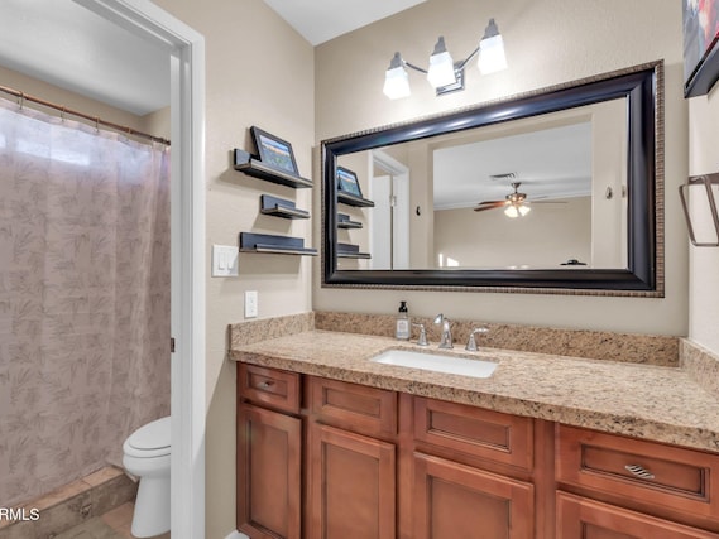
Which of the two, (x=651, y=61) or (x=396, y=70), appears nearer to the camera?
(x=651, y=61)

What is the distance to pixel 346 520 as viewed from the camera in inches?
48.6

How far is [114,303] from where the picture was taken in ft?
7.08

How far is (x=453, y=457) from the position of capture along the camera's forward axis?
1059mm

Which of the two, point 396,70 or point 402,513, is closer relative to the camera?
point 402,513

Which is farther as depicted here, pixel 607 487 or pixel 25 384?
pixel 25 384

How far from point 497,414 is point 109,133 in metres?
2.53

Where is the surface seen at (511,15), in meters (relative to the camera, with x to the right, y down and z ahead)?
(0.64, -1.07, 1.53)

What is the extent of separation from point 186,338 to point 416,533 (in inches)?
40.8

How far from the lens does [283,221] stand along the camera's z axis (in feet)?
6.01

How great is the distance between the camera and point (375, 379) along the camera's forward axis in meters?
1.16

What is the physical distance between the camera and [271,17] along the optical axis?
177 cm

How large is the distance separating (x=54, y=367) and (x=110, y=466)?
2.22 ft

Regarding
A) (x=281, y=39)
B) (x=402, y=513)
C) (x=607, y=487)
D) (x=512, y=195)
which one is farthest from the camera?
(x=281, y=39)

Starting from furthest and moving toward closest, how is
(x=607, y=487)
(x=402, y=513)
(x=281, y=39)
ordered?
(x=281, y=39), (x=402, y=513), (x=607, y=487)

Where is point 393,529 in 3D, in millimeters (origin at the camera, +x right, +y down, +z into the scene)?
(106, 818, 1135)

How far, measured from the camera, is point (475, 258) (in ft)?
5.31

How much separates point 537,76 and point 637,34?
12.7 inches

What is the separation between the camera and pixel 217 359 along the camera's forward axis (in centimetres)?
149

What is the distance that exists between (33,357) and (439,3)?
8.80 ft

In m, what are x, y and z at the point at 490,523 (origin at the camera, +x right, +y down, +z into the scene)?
(0.36, 0.70, 1.00)

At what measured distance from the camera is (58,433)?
1.92 m

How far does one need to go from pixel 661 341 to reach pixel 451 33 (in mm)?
1514
